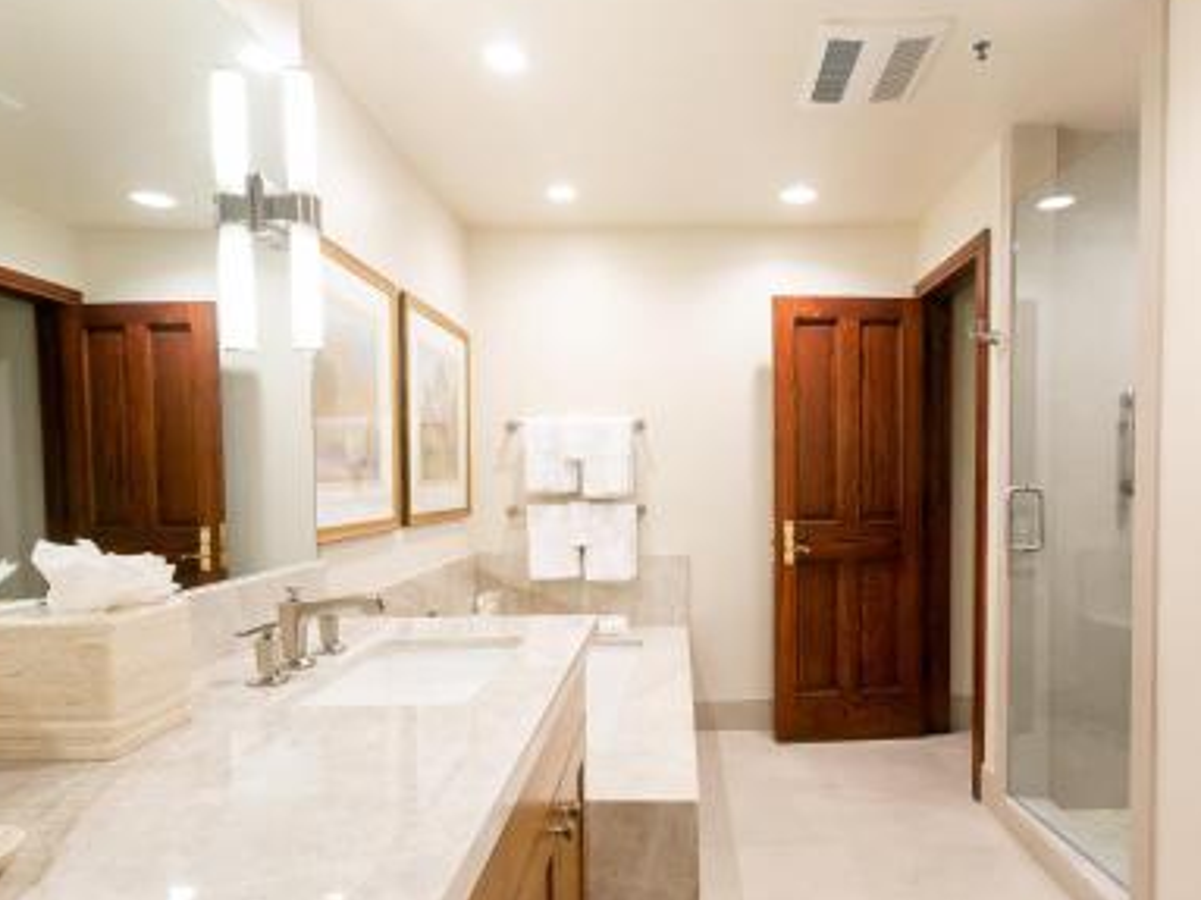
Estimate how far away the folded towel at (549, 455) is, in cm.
346.7
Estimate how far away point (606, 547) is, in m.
3.467
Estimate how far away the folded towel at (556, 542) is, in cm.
347.7
